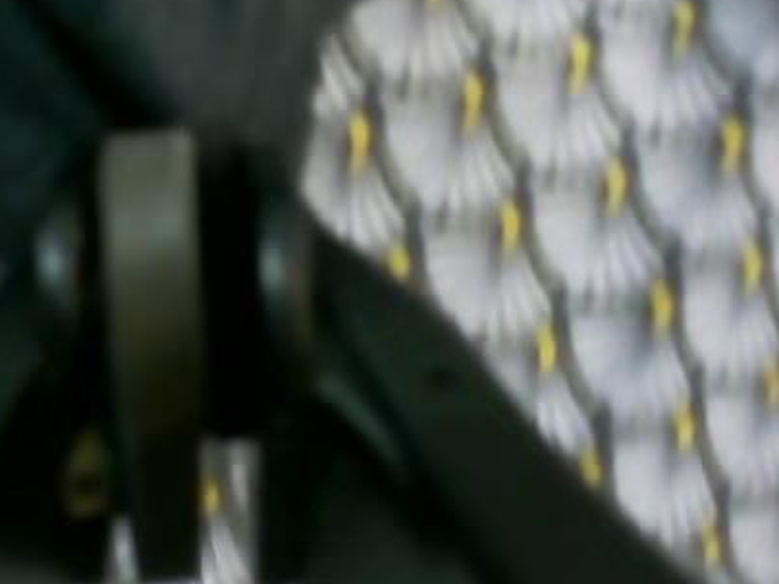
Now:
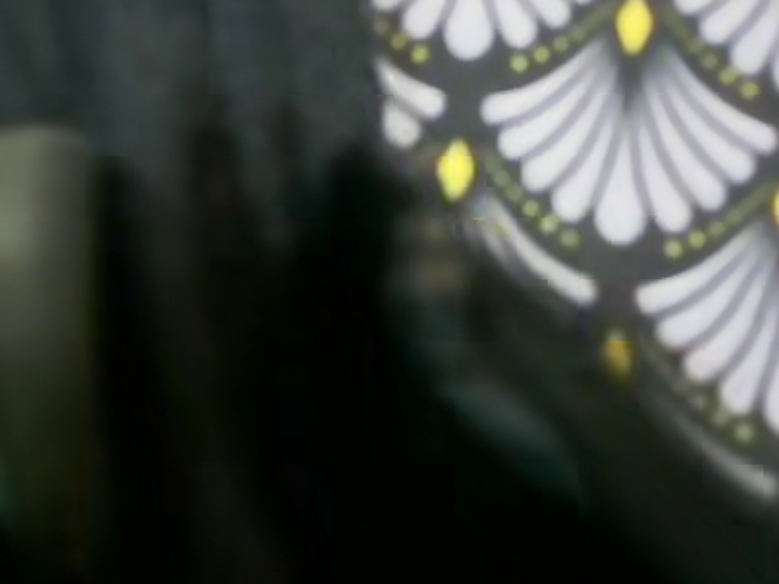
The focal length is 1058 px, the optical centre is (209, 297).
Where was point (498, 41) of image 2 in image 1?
out of view
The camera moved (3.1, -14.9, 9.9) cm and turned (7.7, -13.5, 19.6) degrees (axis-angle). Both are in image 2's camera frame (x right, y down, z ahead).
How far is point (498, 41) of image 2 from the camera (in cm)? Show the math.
Same point in image 1: out of view, so can't triangulate
Estimated depth ≈ 12.1 cm
